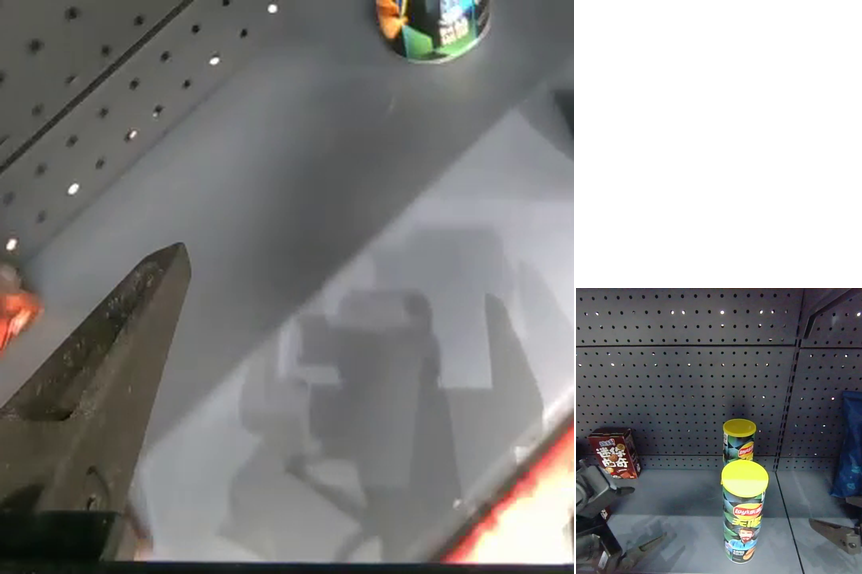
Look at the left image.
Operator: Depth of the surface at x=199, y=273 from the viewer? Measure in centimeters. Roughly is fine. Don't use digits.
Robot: Twenty-nine centimetres
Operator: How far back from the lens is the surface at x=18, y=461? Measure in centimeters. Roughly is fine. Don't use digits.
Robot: Seven centimetres
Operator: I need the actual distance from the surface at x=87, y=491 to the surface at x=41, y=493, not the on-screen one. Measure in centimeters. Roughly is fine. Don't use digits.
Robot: One centimetre
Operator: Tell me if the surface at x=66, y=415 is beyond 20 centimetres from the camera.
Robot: No
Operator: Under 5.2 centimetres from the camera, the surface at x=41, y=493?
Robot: No
